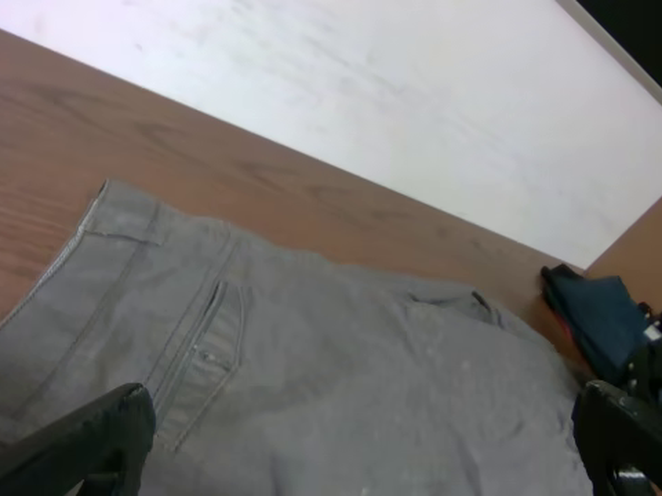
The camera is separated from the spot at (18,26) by nineteen inches.
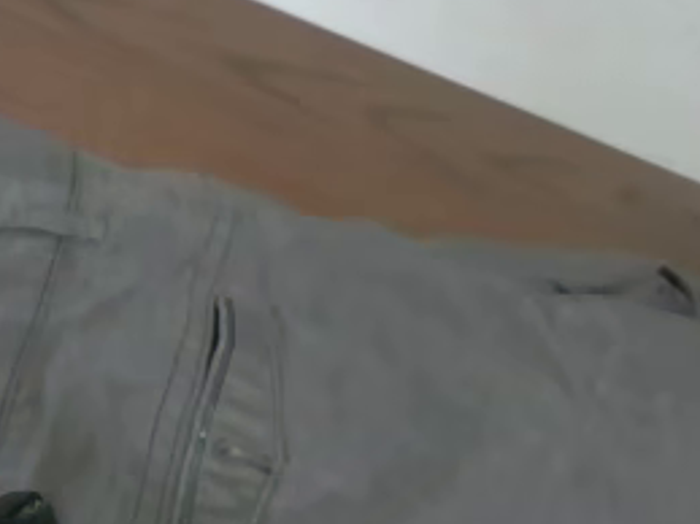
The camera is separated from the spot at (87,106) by seventeen inches.
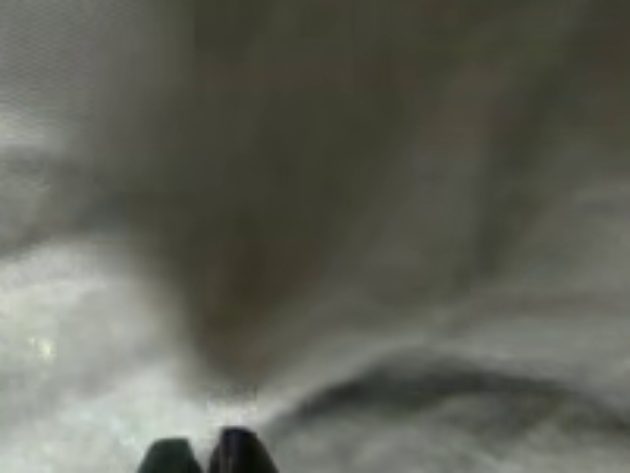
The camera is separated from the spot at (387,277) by four inches.
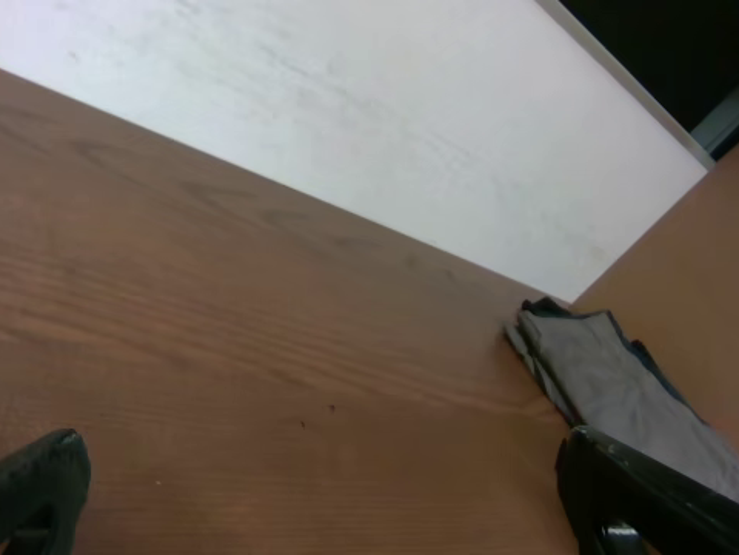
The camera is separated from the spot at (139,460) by ten inches.
